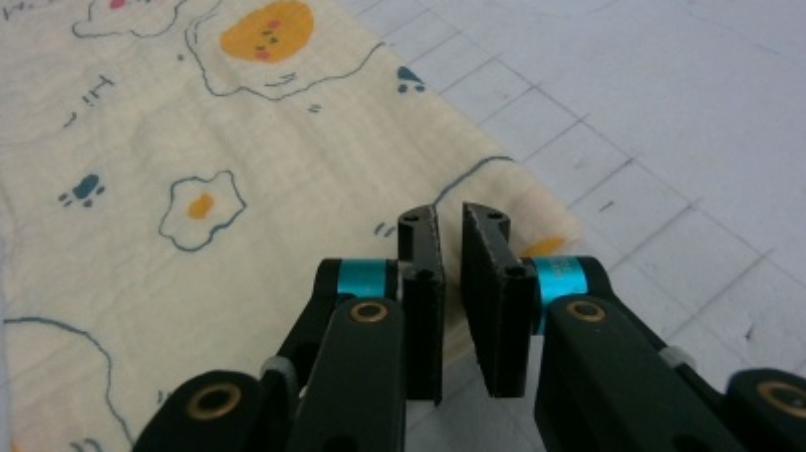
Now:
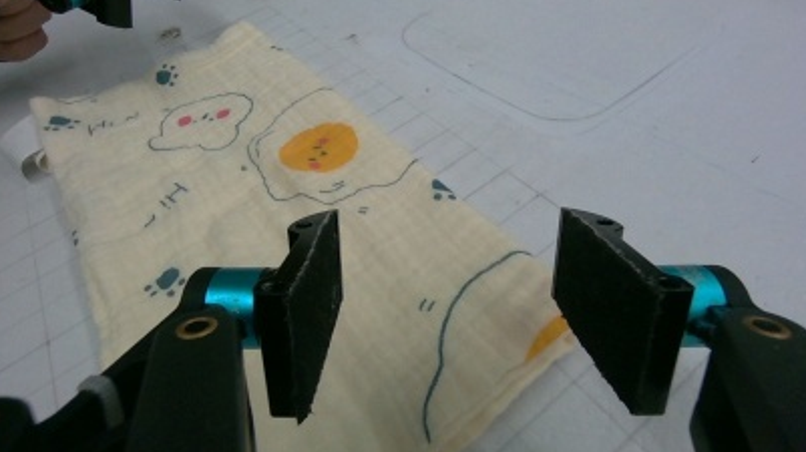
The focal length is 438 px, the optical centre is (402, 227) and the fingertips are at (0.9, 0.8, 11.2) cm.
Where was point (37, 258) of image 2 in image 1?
out of view
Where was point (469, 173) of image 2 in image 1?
[449, 62]
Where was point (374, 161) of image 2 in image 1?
[332, 47]
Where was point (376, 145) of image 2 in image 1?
[335, 26]
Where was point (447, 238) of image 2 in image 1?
[411, 141]
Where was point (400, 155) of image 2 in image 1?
[363, 38]
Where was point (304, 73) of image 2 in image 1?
out of view
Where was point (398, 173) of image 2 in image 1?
[359, 61]
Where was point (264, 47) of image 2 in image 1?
out of view
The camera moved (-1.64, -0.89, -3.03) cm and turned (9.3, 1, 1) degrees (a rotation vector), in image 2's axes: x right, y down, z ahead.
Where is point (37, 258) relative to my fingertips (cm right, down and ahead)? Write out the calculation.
In image 1: out of view, so can't triangulate
Estimated depth ~ 20.2 cm
Right of the camera ~ -17.1 cm
Down from the camera ~ 1.4 cm
Offset = (right, down, depth) - fingertips = (-17.1, 1.4, 20.2) - (0.9, 0.8, 11.2) = (-18.0, 0.6, 9.0) cm
Between the fingers? no
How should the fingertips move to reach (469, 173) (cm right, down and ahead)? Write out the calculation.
In image 1: (449, 62)
Lens distortion: small
Corrected for the turn = (449, 62) rotated by (-9.3, -1, -1) degrees = (437, 139)
Disparity in y = 139 - 173 = -34 px
Pixels from centre = 139 - 227 = -88 px
Depth = (focal length * move down - pixels from centre * move ahead) / disparity = (438 * (-0.89) - (-88) * (-3.03)) / (-34) = (-389.82 - 266.64) / (-34) = -656.46 / (-34) = 19.3 cm
Right of the camera = (x - centre x) * depth / focal length = (469 - 402) * 19.3 / 438 = 3.0 cm
Down from the camera = (y - centre y) * depth / focal length = (173 - 227) * 19.3 / 438 = -2.4 cm
Offset = (right, down, depth) - fingertips = (3.0, -2.4, 19.3) - (0.9, 0.8, 11.2) = (2.1, -3.2, 8.1) cm
Between the fingers? no
